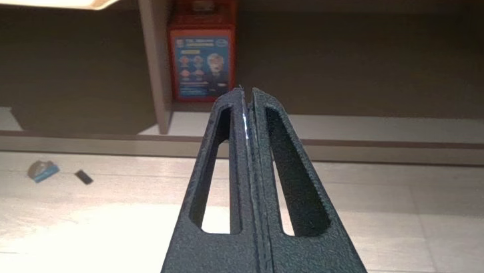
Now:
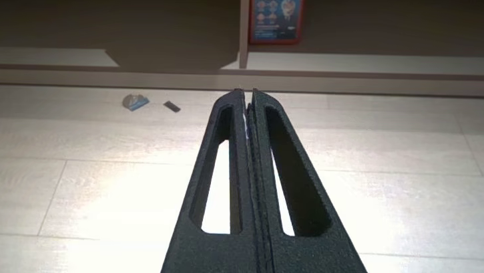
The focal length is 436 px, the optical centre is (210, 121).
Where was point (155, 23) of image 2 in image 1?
[74, 73]
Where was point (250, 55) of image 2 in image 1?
[175, 115]
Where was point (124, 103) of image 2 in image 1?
[30, 172]
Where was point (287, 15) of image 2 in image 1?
[215, 71]
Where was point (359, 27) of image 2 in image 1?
[305, 79]
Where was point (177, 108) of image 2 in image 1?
[89, 179]
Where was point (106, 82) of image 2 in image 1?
[12, 146]
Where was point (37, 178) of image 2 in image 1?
out of view
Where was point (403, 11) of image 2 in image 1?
[358, 59]
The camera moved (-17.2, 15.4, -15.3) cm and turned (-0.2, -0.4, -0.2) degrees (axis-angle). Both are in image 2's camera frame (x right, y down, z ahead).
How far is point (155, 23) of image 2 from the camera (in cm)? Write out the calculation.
Match in image 1: (74, 73)
Lens distortion: small
Corrected for the turn = (74, 73) rotated by (0.2, 0.4, 0.2) degrees = (77, 71)
Disparity in x = 77 - 155 = -78 px
Pixels from centre = 77 - 210 = -133 px
Depth = (focal length * move right - pixels from centre * move ahead) / disparity = (436 * (-17.2) - (-133) * (-15.3)) / (-78) = (-7499.2 - 2034.9) / (-78) = -9534.1 / (-78) = 122.2 cm
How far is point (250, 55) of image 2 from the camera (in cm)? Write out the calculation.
Match in image 1: (175, 115)
Lens distortion: small
Corrected for the turn = (175, 115) rotated by (0.2, 0.4, 0.2) degrees = (178, 113)
Disparity in x = 178 - 250 = -72 px
Pixels from centre = 178 - 210 = -32 px
Depth = (focal length * move right - pixels from centre * move ahead) / disparity = (436 * (-17.2) - (-32) * (-15.3)) / (-72) = (-7499.2 - 489.6) / (-72) = -7988.8 / (-72) = 111.0 cm
